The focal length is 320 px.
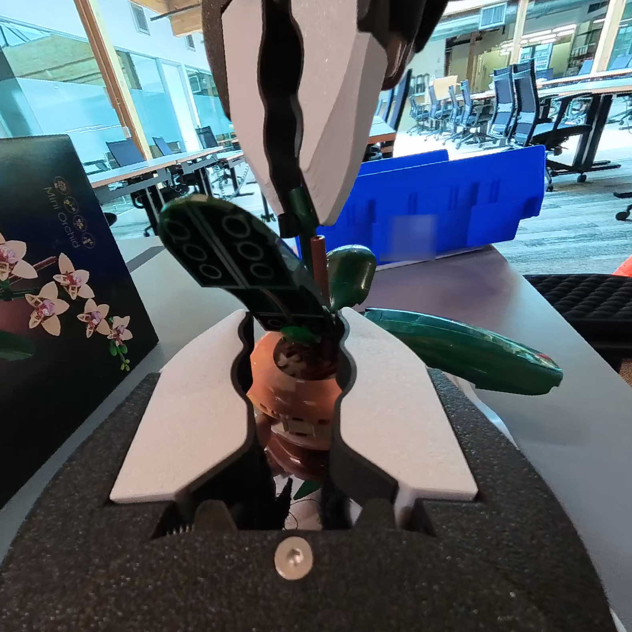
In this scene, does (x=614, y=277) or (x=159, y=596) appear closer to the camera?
(x=159, y=596)

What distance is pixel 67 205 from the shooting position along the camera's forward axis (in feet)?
0.759

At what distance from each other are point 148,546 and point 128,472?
0.020m

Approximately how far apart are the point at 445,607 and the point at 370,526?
1.5 centimetres

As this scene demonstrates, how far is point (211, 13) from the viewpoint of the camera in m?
0.141

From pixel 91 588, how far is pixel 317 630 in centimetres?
3.3

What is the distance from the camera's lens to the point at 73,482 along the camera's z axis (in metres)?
0.059

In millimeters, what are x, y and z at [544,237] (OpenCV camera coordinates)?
(1437, -486, 2204)

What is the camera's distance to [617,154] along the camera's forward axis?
3.687 meters

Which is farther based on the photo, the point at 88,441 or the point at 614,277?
the point at 614,277

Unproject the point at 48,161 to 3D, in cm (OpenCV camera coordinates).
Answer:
(-18.9, -10.8, 22.0)

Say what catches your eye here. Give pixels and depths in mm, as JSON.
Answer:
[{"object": "dark set box", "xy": [14, 303], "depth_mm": 191}, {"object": "small leaf", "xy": [351, 274], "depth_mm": 166}, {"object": "long leaf", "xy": [463, 353], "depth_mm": 137}, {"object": "broad dark green leaf", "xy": [230, 261], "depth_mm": 89}, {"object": "thin green stem", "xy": [297, 203], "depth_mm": 125}, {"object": "brown stem", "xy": [320, 266], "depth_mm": 130}]

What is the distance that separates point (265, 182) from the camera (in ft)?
0.418

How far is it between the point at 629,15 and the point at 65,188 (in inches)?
318.20

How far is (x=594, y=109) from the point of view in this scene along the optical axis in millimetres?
3259

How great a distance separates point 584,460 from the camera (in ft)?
0.571

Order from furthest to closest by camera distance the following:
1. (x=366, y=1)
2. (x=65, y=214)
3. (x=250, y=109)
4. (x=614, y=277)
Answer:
1. (x=614, y=277)
2. (x=65, y=214)
3. (x=250, y=109)
4. (x=366, y=1)

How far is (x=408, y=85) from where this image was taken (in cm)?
174.4
